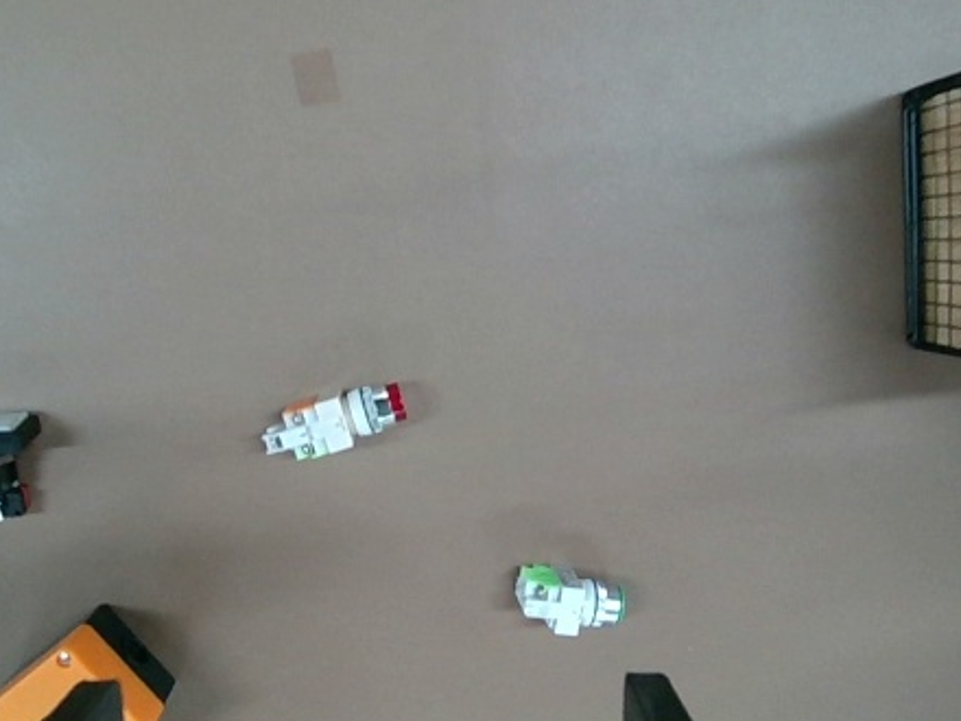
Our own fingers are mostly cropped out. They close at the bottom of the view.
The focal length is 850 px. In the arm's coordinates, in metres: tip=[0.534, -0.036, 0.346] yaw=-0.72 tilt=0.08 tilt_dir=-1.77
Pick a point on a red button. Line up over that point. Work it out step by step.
Red button: pixel (341, 422)
Where the gripper would land: (393, 396)
Error right in the picture ≈ -0.029 m
Error up in the picture ≈ -0.012 m
Picture right, in the arm's axes = (cos(yaw), sin(yaw)) = (cos(-0.72), sin(-0.72)) = (0.752, -0.659)
Picture up, in the arm's axes = (-sin(yaw), cos(yaw)) = (0.659, 0.752)
Move = error right * picture right + error up * picture up = -0.029 * (0.752, -0.659) + (-0.012) * (0.659, 0.752) = (-0.030, 0.010) m
New position = tip + move = (0.534, -0.036) + (-0.030, 0.010) = (0.504, -0.026) m
Distance to move = sqrt((-0.030)^2 + 0.010^2) = 0.032 m
Lined up before moving (within 0.02 m)? 0.032 >= 0.02, so no
